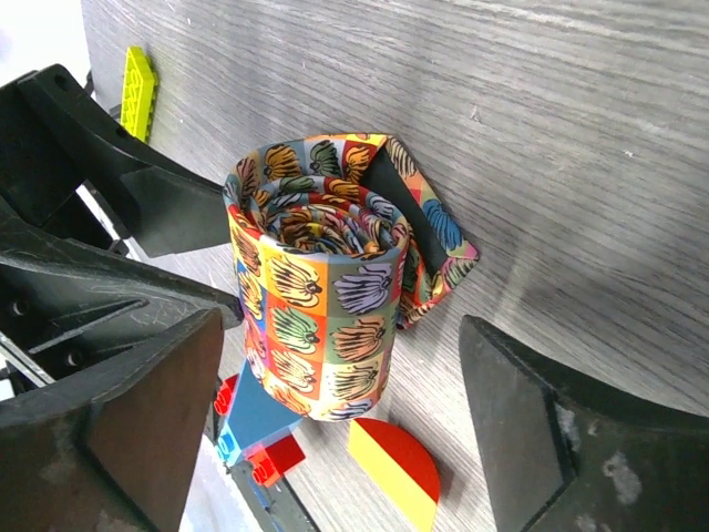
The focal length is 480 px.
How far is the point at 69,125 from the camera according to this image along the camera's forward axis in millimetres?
208

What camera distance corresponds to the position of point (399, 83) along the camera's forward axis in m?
0.166

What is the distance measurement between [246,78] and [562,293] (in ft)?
0.636

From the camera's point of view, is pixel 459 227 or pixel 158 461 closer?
pixel 158 461

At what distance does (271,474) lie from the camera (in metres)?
0.271

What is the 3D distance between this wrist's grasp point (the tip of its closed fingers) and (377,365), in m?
0.028

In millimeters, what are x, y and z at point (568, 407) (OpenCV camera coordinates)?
(34, 22, 76)

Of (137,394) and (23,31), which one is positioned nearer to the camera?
(137,394)

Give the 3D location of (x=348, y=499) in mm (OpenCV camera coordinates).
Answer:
(-4, 139, 284)

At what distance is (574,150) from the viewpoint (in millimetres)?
124

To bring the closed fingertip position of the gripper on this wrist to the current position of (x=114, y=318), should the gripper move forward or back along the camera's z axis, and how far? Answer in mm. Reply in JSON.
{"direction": "forward", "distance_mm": 35}

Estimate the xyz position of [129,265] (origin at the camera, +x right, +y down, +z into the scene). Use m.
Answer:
(-0.083, 0.000, 0.175)

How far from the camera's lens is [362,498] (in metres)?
0.268

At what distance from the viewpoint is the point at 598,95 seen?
4.56 inches

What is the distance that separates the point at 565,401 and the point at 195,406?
8.8 cm

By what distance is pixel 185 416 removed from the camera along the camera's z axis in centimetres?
11.4

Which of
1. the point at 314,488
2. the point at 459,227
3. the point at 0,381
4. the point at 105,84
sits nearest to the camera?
the point at 459,227

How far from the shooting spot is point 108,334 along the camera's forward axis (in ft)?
0.625

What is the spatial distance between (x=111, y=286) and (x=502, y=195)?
13.9 cm

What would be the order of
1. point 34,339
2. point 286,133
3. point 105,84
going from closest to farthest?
point 34,339
point 286,133
point 105,84

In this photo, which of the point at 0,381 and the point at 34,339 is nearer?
the point at 34,339

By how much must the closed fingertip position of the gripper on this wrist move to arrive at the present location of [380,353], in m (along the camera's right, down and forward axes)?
(0.014, 0.013, 0.016)

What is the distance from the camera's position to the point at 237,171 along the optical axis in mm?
170

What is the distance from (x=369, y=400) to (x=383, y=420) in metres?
0.060

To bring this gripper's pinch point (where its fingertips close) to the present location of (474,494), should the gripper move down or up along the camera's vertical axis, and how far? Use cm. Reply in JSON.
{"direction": "down", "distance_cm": 7.3}

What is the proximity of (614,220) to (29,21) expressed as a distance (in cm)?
64.0

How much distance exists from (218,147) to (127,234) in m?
0.086
